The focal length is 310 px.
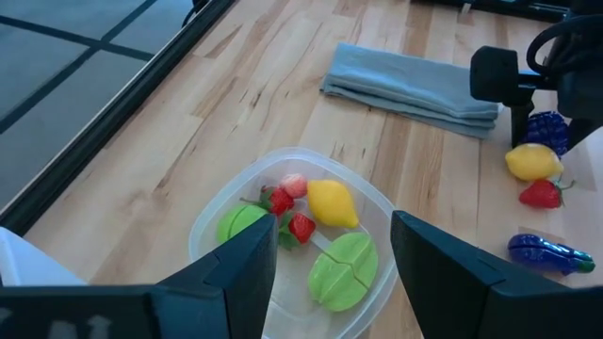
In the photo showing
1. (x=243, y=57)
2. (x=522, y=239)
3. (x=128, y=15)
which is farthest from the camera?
(x=128, y=15)

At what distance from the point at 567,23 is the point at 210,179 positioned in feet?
1.289

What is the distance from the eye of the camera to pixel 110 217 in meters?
0.326

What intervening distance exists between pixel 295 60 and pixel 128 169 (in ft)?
0.934

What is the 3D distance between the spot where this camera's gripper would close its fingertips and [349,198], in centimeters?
19.1

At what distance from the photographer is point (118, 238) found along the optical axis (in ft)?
1.026

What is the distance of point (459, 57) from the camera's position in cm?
48.7

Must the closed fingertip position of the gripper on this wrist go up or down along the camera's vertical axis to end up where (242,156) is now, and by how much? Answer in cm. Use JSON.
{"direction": "up", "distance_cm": 3.9}

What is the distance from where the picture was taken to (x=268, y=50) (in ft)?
1.616

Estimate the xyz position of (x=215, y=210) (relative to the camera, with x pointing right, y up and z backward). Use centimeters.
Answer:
(-8.4, -3.5, -28.7)

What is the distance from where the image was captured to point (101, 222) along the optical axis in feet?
1.055

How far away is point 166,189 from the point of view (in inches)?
13.62

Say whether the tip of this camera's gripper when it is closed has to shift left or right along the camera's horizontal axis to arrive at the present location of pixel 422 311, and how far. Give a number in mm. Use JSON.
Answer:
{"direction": "right", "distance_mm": 22}

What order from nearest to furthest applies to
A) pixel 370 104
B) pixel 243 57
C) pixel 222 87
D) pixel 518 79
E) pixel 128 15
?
pixel 518 79, pixel 370 104, pixel 222 87, pixel 243 57, pixel 128 15

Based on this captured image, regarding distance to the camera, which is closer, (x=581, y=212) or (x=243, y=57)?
(x=581, y=212)

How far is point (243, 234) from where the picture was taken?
87 mm

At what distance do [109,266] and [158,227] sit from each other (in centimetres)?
5.6

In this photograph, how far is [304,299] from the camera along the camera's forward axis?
0.280 m

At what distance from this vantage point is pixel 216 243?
0.901ft

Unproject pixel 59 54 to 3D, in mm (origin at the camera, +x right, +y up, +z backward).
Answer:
(-1551, 752, -1912)

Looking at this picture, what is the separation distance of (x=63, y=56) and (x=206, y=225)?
230.0 centimetres

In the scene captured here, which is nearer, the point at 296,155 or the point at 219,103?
the point at 296,155

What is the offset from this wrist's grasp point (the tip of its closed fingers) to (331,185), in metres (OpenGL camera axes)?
(0.016, 0.007, -0.190)

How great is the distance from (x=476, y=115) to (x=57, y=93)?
2.132m

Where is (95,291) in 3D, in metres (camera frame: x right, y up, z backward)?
(-0.025, -0.014, -0.036)

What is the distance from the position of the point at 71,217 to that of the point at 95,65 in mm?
1980
